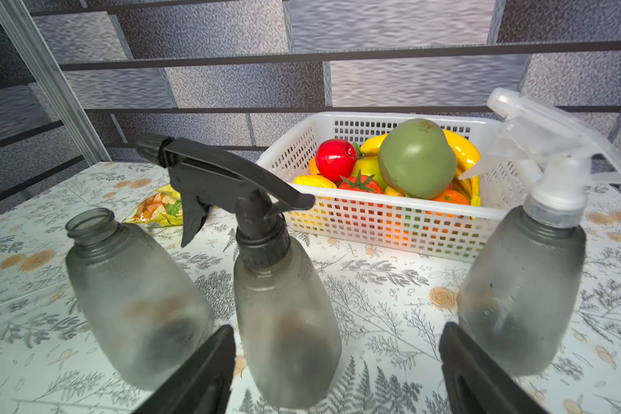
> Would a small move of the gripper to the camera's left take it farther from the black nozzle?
no
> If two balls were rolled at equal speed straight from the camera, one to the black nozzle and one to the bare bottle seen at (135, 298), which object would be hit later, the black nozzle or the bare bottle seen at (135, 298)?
the bare bottle
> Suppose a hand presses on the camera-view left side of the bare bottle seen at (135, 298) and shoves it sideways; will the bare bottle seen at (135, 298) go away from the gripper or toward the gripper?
toward the gripper
